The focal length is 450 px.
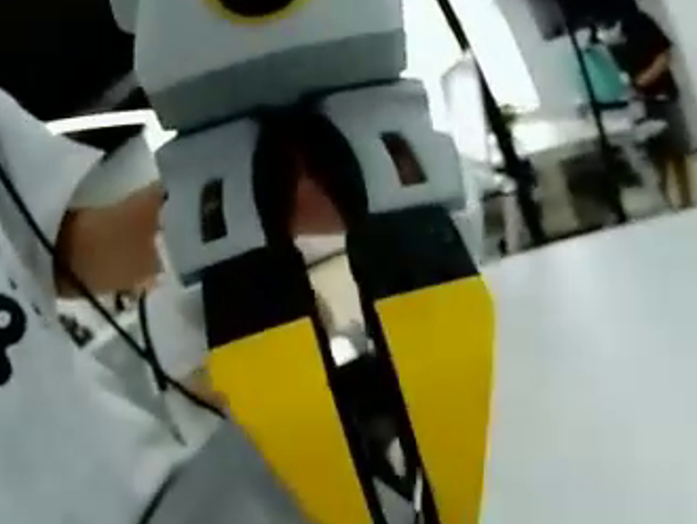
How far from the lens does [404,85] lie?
0.130 meters

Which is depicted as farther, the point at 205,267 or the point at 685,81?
the point at 685,81

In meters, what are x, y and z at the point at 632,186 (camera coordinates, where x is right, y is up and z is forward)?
(1.384, 0.471, 1.930)

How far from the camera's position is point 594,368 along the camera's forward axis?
0.369m

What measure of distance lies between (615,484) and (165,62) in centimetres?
33.9

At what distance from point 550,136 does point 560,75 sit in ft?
6.416

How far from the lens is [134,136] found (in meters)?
4.628

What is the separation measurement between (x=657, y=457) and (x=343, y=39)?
0.321 meters

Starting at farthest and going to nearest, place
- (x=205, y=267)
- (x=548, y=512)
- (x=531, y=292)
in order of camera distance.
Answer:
1. (x=531, y=292)
2. (x=548, y=512)
3. (x=205, y=267)

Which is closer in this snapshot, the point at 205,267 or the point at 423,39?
the point at 205,267

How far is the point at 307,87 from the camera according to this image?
0.434 ft

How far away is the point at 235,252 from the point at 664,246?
65.3 cm

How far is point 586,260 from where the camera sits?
0.594 meters

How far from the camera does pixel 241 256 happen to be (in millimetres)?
94

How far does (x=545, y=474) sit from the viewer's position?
0.279 meters

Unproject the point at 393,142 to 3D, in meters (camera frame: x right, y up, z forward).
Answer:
(0.011, 0.032, 0.115)

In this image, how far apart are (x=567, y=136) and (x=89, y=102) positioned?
13.269 ft

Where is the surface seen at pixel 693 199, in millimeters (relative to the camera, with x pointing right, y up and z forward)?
(1869, 499, 1971)

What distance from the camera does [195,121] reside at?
0.429ft

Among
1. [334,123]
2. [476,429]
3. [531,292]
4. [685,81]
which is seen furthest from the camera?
[685,81]

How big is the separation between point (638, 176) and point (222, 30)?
2.320 m

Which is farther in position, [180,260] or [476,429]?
[180,260]

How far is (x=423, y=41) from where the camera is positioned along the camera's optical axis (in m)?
3.516
